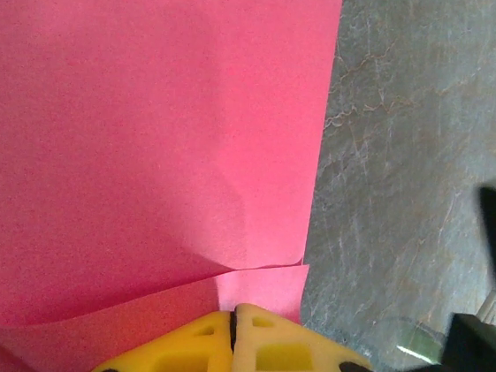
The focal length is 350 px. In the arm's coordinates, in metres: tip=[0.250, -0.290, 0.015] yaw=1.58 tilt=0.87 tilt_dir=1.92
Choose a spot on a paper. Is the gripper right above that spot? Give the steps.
Paper: pixel (140, 120)
Where the gripper would land: (230, 320)
Error right in the image: about -0.025 m
Error up in the image: about 0.054 m
Image right, in the arm's axes = (cos(yaw), sin(yaw)) = (cos(1.58), sin(1.58)) = (-0.009, 1.000)
Image up, in the arm's axes = (-sin(yaw), cos(yaw)) = (-1.000, -0.009)
Move = error right * image right + error up * image up = -0.025 * (-0.009, 1.000) + 0.054 * (-1.000, -0.009) = (-0.054, -0.025) m
Goal = tip + move = (0.250, -0.290) + (-0.054, -0.025) = (0.196, -0.315) m
Length of the move = sqrt((-0.054)^2 + (-0.025)^2) = 0.060 m
Lined up (within 0.02 m)? 0.060 >= 0.02, so no
